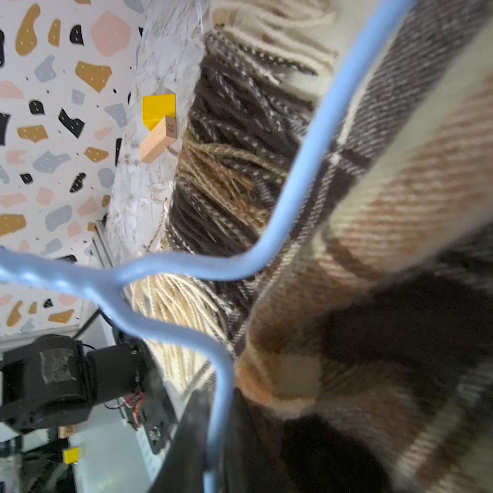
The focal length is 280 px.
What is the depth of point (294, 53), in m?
0.137
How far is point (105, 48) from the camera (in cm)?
44.8
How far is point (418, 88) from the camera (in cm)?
10.1
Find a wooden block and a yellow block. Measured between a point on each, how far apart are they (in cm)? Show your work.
Wooden block: pixel (161, 137), depth: about 32.9 cm
Yellow block: pixel (158, 107), depth: about 33.3 cm
Offset across the image: about 3.6 cm
Depth offset = 33.3 - 32.9 = 0.4 cm
Straight-line distance = sqrt(offset across the image^2 + depth offset^2) = sqrt(3.6^2 + 0.4^2) = 3.6 cm
